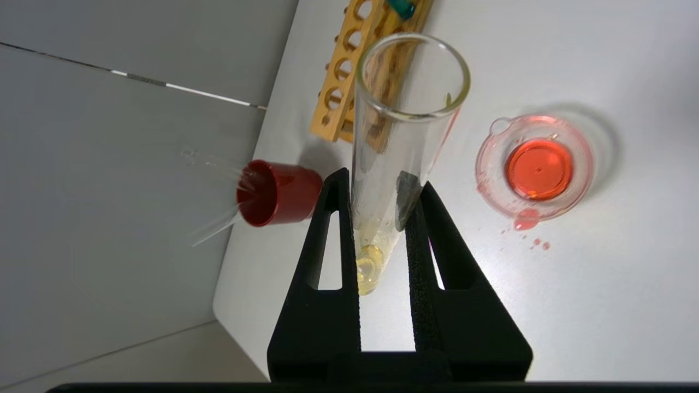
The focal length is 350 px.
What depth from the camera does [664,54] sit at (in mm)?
268

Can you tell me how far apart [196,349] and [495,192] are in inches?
24.60

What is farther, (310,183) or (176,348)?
(176,348)

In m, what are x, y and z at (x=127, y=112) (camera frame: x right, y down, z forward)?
(-0.264, -0.099, 0.422)

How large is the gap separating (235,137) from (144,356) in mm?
403

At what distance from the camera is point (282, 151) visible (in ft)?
1.735

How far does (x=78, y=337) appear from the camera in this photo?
0.492 meters

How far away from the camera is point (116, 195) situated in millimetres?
452

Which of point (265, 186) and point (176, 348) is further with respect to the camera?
point (176, 348)

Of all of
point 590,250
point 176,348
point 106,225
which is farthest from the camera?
point 176,348

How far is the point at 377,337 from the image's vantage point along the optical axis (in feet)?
1.402

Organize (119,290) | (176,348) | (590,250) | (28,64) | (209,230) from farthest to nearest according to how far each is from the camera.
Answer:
1. (176,348)
2. (209,230)
3. (119,290)
4. (28,64)
5. (590,250)

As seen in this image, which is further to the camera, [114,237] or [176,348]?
[176,348]

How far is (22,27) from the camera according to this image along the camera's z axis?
0.330 metres

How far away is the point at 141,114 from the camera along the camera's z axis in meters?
0.433

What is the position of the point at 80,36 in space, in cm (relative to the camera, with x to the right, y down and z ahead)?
(-27.5, -16.3, 36.2)

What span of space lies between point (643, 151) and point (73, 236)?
602mm

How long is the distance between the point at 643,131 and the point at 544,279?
0.476ft

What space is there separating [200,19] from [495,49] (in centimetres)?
34.8

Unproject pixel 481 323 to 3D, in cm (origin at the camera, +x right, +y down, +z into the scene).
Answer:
(2.8, 2.7, 7.2)

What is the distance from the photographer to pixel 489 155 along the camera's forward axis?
1.082 ft

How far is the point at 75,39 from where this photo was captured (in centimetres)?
35.9

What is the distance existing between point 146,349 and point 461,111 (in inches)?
24.23
